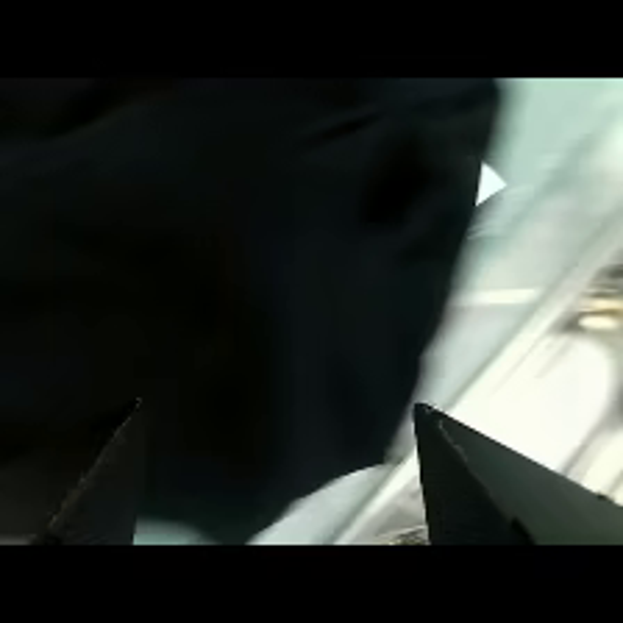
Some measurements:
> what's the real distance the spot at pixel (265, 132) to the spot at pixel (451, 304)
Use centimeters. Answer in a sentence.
My estimate is 15.8 centimetres.
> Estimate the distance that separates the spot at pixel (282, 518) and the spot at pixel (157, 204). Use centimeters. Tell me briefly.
~18.0 centimetres
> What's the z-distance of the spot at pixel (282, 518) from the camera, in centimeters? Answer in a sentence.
The camera is 36.0 centimetres from the spot at pixel (282, 518).
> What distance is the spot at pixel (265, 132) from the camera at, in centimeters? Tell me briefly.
Somewhere near 31.3 centimetres.
